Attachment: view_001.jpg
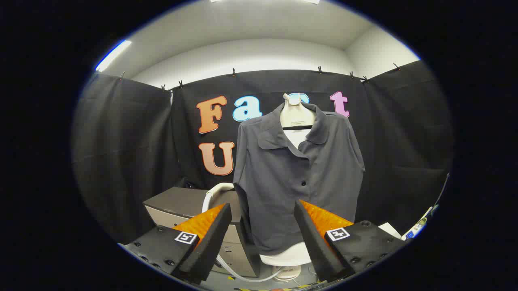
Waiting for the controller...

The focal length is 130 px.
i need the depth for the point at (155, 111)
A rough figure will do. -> 88 centimeters or so.
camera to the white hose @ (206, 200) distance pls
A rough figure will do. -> 50 centimeters or so.
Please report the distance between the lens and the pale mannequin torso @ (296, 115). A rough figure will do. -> 43 centimeters.
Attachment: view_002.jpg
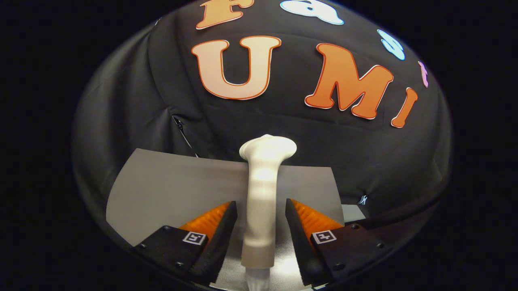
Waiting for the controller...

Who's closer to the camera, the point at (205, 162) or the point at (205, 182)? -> Going with the point at (205, 182).
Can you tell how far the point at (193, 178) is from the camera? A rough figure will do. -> Close to 22 centimeters.
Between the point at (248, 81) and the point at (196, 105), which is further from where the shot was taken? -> The point at (196, 105) is the more distant one.
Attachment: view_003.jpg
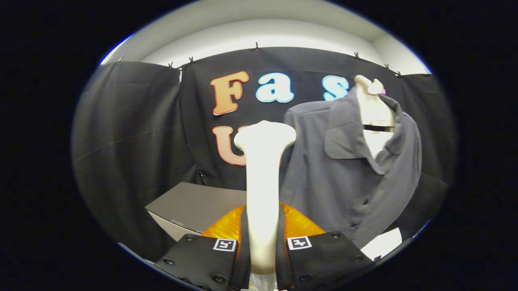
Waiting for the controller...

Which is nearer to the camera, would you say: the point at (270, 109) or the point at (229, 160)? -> the point at (270, 109)
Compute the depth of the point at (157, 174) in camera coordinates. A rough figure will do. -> It's roughly 71 centimeters from the lens.
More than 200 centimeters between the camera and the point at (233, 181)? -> No.
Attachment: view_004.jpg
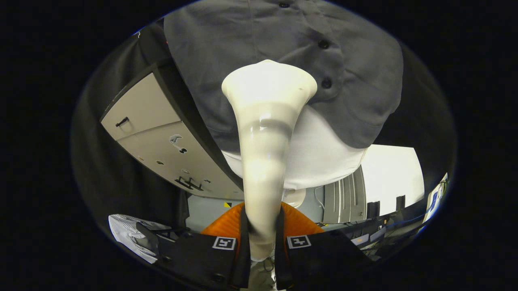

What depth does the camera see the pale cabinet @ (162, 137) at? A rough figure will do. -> Depth: 30 centimeters.
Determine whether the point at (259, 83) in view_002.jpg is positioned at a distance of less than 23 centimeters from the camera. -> No.
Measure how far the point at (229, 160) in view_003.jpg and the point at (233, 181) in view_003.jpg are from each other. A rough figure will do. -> About 23 centimeters.
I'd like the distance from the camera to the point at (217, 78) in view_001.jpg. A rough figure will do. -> 105 centimeters, roughly.
